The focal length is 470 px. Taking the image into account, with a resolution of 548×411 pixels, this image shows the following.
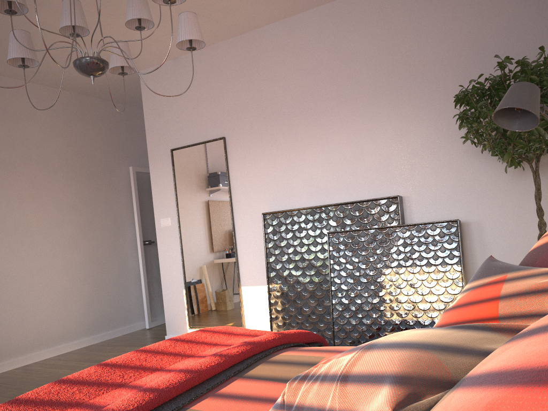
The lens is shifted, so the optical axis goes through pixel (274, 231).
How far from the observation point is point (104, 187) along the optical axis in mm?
5770

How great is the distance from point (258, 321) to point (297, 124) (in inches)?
72.8

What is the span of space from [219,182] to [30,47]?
87.0 inches

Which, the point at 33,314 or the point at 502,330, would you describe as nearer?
the point at 502,330

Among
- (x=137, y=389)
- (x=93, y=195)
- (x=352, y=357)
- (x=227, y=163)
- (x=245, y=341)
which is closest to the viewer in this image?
(x=352, y=357)

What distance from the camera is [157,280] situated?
625cm

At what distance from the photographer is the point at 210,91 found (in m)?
4.60

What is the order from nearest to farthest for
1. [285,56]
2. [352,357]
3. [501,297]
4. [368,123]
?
1. [352,357]
2. [501,297]
3. [368,123]
4. [285,56]

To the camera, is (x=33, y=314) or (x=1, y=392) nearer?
(x=1, y=392)

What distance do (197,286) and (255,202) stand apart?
1.09m

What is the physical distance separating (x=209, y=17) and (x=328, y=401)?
12.5 ft

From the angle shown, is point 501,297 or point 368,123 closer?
point 501,297

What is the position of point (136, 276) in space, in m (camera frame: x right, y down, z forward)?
(-1.76, 0.58, 6.08)

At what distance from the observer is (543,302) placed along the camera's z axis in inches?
47.3

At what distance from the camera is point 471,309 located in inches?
55.6

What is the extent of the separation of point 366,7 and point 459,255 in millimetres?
2089

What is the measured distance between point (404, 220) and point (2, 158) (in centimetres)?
390

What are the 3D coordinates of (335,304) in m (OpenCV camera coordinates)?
(0.49, 0.59, 3.81)

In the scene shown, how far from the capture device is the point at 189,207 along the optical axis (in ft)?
15.7

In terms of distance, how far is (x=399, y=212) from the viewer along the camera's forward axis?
3642 mm

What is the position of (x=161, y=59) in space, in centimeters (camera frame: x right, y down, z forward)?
(-114, -174, 479)

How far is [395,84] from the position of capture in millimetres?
3712

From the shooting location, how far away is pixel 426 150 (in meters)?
3.62
